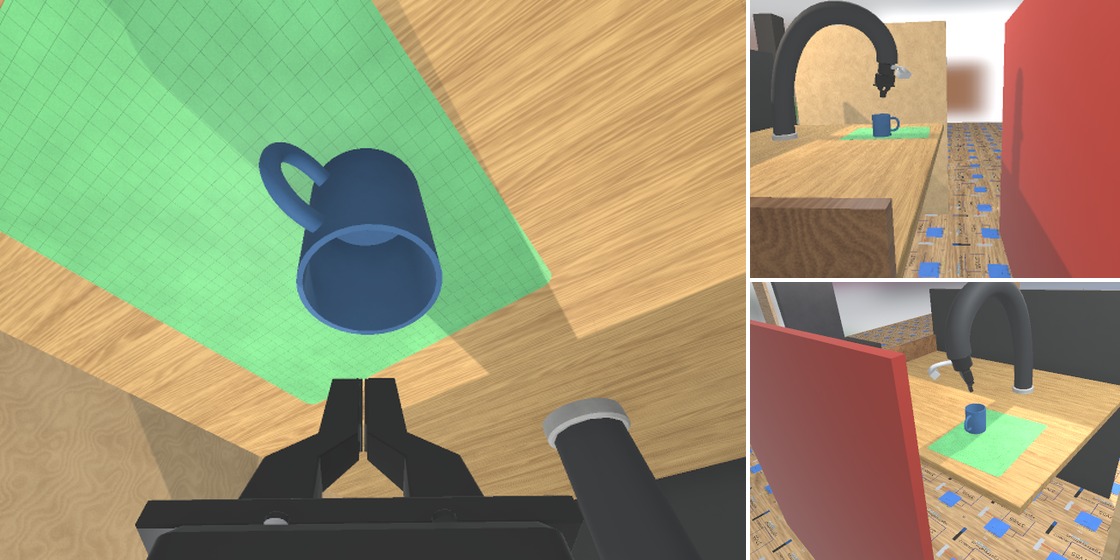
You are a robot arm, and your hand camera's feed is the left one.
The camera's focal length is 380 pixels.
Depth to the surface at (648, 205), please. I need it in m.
0.262 metres
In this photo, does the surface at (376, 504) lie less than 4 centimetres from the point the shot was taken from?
no
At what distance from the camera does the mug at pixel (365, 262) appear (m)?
0.255 metres
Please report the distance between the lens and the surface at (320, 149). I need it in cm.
22.7 centimetres
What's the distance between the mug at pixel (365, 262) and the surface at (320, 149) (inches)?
3.0 inches
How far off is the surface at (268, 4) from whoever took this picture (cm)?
18.1 centimetres
